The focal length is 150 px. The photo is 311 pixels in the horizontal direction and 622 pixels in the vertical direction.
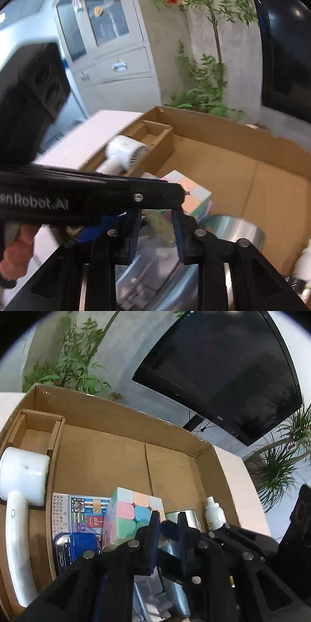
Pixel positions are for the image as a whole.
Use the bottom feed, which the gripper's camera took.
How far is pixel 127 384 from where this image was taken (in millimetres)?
807

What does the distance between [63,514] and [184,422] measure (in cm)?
110.8

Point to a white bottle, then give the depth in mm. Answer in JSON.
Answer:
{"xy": [214, 514], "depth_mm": 297}

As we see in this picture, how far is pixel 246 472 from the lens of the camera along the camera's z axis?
2.391 feet

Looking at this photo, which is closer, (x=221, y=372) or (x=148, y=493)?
(x=148, y=493)

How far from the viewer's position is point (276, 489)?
3.253 ft

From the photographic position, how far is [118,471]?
26.6 centimetres

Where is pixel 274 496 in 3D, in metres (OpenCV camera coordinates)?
(1.126, 0.274, 1.041)

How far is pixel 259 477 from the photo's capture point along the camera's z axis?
3.536 ft

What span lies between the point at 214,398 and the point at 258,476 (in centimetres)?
87.0

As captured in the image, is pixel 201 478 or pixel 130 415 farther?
pixel 201 478

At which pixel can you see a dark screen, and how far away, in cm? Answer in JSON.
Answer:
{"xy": [227, 370], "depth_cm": 53.1}

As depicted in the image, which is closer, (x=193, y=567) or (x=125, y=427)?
(x=193, y=567)

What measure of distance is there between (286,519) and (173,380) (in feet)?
5.77

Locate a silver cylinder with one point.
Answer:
[189, 516]

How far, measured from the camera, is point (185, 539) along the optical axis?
8.5cm

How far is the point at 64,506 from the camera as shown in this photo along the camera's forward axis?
0.15 m

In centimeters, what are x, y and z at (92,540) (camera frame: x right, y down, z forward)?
(-5.6, 6.3, 10.9)

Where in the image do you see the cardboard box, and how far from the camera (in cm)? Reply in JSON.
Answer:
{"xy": [110, 459], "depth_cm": 26.9}

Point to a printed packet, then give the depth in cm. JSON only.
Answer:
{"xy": [76, 511], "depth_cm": 15.4}

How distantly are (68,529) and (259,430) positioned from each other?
124.0cm

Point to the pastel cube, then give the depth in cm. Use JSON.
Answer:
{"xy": [129, 514], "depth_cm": 12.8}

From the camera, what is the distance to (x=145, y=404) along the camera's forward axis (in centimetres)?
95.0
